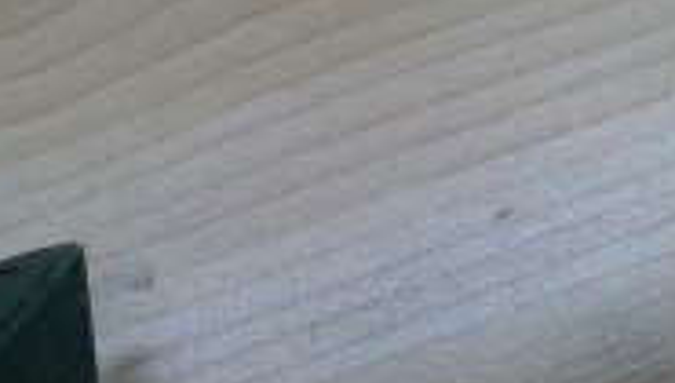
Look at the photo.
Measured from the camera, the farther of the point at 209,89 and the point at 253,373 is the point at 209,89.
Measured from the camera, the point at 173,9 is 17.3 cm away.
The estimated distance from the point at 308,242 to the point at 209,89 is 3.9 cm.
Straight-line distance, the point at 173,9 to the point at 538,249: 9.2 cm.
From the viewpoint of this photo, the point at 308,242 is 15.3 cm away.
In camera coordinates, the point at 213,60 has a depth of 16.7 cm.
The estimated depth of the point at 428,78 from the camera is 17.3 cm.
